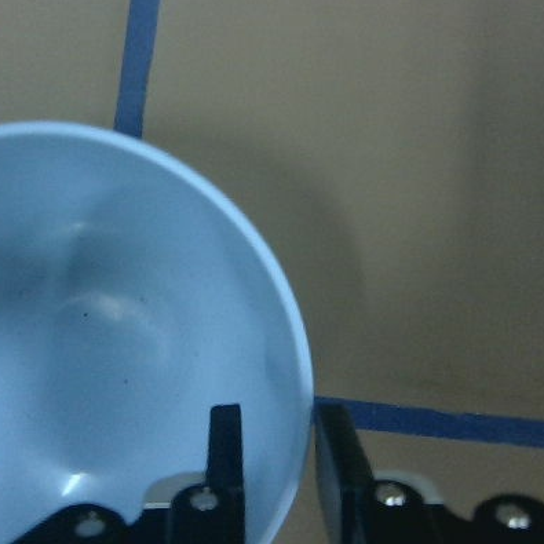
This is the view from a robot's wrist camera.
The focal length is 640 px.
fingertips to the blue bowl located at x=44, y=338: 84 mm
